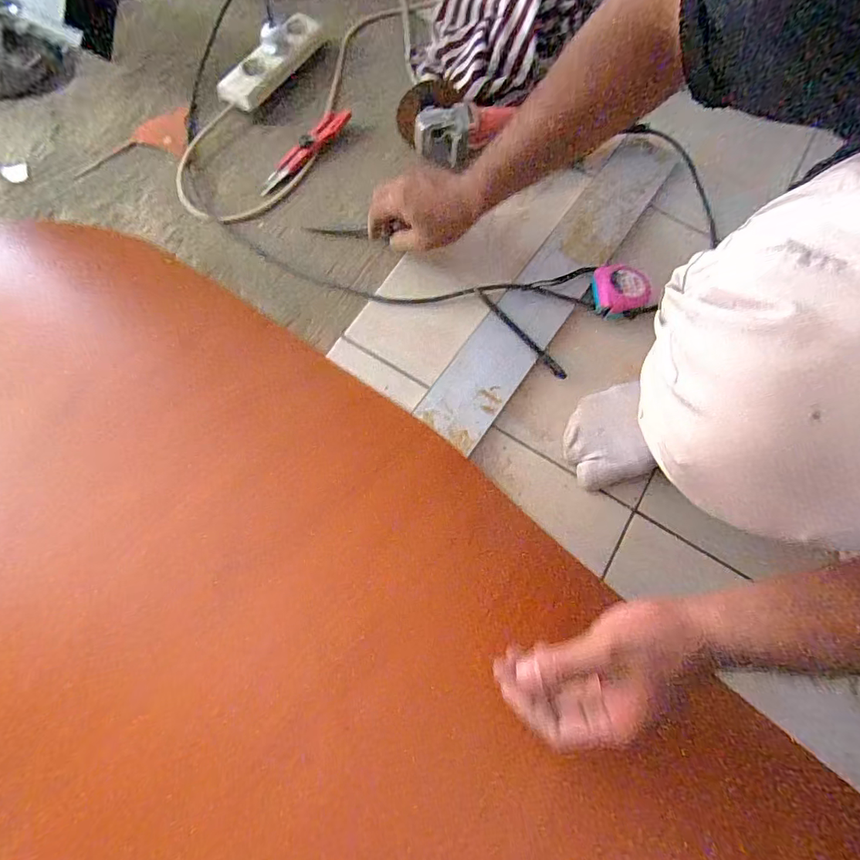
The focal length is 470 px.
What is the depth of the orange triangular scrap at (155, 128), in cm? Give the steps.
Opposite edges: (130, 138), (187, 137)
Real span ≈ 8.2 cm
Apparent span = √((187 - 130)² + (138 - 137)²) = 57 px
Depth = focal length × real span / apparent span = 470 × 8.2 / 57 = 67.6 cm
